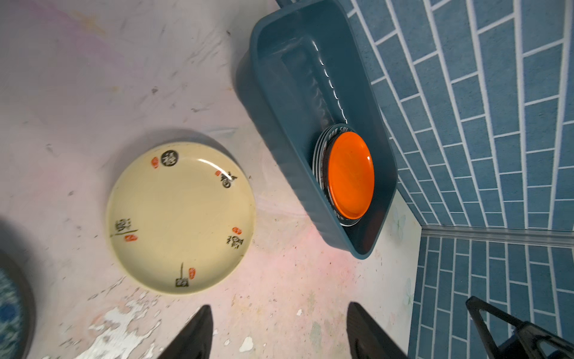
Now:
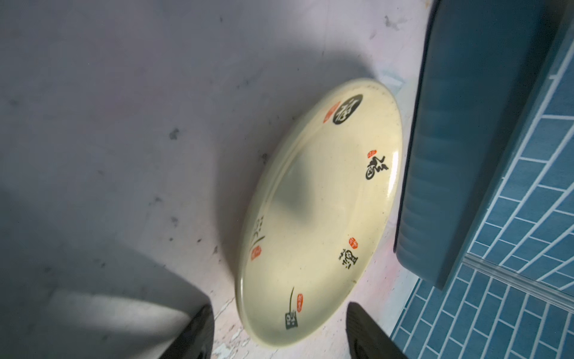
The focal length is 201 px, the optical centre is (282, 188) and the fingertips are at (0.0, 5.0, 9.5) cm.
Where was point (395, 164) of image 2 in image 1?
[241, 173]
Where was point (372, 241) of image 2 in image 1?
[250, 225]
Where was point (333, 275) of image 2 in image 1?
[223, 254]
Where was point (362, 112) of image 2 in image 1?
[186, 156]
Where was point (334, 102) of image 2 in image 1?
[149, 157]
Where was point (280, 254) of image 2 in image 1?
[157, 239]
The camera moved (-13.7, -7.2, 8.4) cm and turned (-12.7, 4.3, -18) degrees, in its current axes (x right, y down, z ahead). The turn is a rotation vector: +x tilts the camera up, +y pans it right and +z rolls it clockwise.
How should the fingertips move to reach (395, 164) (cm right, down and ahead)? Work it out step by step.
Match in image 1: (241, 173)
Lens distortion: small
Corrected for the turn = (241, 173) rotated by (12.7, -4.3, 18) degrees = (237, 111)
Shift in x = 237 - 395 = -158 px
Pixels from centre = 237 - 282 = -45 px
Depth = (focal length * move right - pixels from centre * move ahead) / shift = (201 * (-13.7) - (-45) * 8.4) / (-158) = (-2753.7 - (-378)) / (-158) = -2375.7 / (-158) = 15.0 cm
Right of the camera = (x - centre x) * depth / focal length = (395 - 282) * 15.0 / 201 = 8.4 cm
Down from the camera = (y - centre y) * depth / focal length = (164 - 188) * 15.0 / 201 = -1.8 cm
From the fingertips = (right, down, depth) - fingertips = (8.4, -1.8, 15.0) - (0.0, 5.0, 9.5) = (8.4, -6.8, 5.5) cm
Would closing now pinch that exact spot? no
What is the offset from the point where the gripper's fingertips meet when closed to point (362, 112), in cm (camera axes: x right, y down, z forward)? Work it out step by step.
Match in image 1: (186, 156)
Lens distortion: small
Corrected for the turn = (186, 156) rotated by (12.7, -4.3, 18) degrees = (182, 71)
Shift in x = 182 - 362 = -180 px
Pixels from centre = 182 - 282 = -100 px
Depth = (focal length * move right - pixels from centre * move ahead) / shift = (201 * (-13.7) - (-100) * 8.4) / (-180) = (-2753.7 - (-840)) / (-180) = -1913.7 / (-180) = 10.6 cm
Right of the camera ~ 4.3 cm
Down from the camera ~ -3.8 cm
From the fingertips = (right, down, depth) - fingertips = (4.3, -3.8, 10.6) - (0.0, 5.0, 9.5) = (4.3, -8.8, 1.1) cm
Would closing now pinch that exact spot? no
